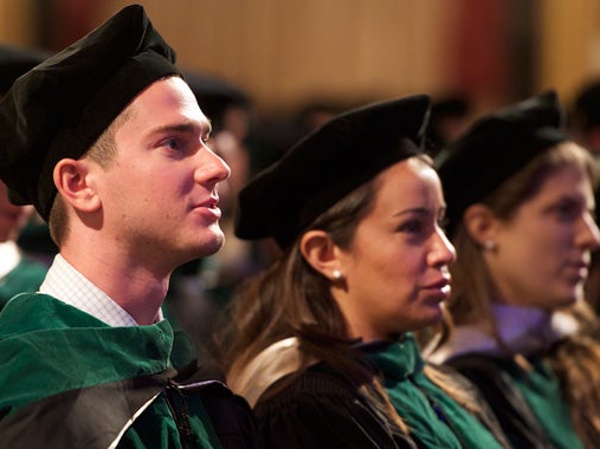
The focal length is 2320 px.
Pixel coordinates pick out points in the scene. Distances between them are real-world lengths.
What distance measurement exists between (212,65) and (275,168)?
43.1 feet

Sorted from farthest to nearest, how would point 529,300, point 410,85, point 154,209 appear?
point 410,85
point 529,300
point 154,209

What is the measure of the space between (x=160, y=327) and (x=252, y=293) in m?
1.49

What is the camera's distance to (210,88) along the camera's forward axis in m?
9.69

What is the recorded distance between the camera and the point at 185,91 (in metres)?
4.34

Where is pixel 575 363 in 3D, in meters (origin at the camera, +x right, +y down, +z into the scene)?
(0.82, 0.41, 6.88)

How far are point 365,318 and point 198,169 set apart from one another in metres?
1.23

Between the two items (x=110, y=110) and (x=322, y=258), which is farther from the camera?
(x=322, y=258)

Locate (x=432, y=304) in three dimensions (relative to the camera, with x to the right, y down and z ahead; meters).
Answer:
(0.30, 0.18, 5.28)

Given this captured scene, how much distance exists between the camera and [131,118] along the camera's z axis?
4.18m

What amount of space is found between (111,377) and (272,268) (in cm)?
170

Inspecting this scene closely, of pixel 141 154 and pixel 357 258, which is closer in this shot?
pixel 141 154

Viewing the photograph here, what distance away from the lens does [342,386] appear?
493 centimetres

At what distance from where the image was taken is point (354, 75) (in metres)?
18.5

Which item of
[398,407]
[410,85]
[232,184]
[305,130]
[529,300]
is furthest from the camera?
[410,85]

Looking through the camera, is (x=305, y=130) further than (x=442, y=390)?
Yes

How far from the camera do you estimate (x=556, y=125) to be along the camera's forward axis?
673 centimetres

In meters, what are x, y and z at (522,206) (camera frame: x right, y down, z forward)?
(0.63, -0.05, 6.52)

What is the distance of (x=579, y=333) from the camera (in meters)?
7.09

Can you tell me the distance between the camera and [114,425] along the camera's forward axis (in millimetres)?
3787

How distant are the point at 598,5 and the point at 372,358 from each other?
1349 cm

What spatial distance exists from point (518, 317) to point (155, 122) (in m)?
2.57

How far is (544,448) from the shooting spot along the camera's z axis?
6192 mm
